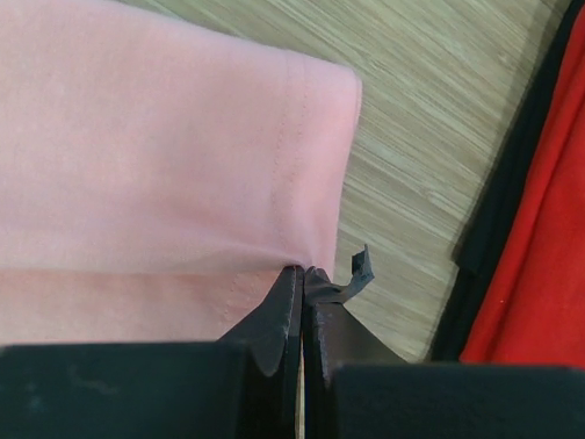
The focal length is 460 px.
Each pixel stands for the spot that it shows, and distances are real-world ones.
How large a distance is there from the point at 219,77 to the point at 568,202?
0.14m

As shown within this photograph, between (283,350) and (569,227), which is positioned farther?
(569,227)

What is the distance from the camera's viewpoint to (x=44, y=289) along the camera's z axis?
14.2 centimetres

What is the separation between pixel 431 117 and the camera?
189mm

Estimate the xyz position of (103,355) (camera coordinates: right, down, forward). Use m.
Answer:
(-0.014, 0.010, 0.035)

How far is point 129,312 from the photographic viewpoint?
15.0cm

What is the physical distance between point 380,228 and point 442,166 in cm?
4.0

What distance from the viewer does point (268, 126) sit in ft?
0.51

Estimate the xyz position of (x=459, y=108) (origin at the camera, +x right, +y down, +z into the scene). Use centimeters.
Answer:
(7.2, -4.8, 19.4)

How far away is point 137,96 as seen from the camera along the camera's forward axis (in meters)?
0.14

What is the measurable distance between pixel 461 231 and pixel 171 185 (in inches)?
4.90

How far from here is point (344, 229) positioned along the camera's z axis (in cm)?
17.7

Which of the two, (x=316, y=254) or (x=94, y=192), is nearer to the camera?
(x=94, y=192)

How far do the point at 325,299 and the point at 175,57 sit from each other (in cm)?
8.8

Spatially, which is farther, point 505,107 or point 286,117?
point 505,107

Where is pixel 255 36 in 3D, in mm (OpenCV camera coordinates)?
(-13, -65, 163)

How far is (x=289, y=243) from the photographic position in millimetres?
159

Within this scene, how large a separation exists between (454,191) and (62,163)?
0.15m

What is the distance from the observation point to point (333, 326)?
0.10 m

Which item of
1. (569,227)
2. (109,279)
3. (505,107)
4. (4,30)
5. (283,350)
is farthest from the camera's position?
(505,107)

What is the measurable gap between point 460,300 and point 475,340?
0.02 metres

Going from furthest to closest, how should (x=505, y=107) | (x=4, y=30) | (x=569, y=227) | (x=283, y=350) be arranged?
(x=505, y=107) → (x=569, y=227) → (x=4, y=30) → (x=283, y=350)

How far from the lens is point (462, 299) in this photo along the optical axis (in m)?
0.19
